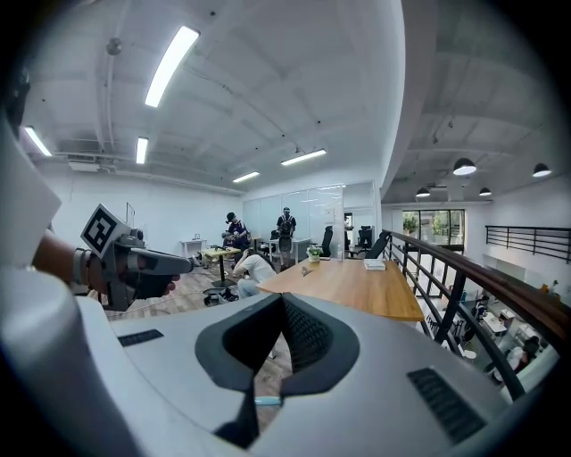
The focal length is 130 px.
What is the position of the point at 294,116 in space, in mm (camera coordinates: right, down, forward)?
(253, -2679, 2733)

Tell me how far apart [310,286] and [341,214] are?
3406 millimetres

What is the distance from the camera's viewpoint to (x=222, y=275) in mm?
2647

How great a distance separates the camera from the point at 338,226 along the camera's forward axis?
12.707 ft

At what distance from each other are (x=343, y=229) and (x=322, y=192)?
4.455 ft

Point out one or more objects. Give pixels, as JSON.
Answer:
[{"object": "teal handle", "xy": [267, 402]}]

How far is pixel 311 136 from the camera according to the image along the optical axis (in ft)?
10.841

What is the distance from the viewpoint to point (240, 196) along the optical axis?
6399 mm

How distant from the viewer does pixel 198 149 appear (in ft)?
12.205

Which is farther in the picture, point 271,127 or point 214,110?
point 271,127

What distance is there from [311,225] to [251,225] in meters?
2.808

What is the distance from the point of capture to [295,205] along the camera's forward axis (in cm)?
469.1

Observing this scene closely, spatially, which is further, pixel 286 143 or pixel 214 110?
pixel 286 143

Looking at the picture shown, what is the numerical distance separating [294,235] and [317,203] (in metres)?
1.322

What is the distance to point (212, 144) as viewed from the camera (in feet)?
11.793

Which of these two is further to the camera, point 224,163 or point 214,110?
point 224,163

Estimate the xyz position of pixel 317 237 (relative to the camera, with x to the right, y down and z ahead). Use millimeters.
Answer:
(1037, 344, 4198)

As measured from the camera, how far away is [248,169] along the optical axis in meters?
5.279
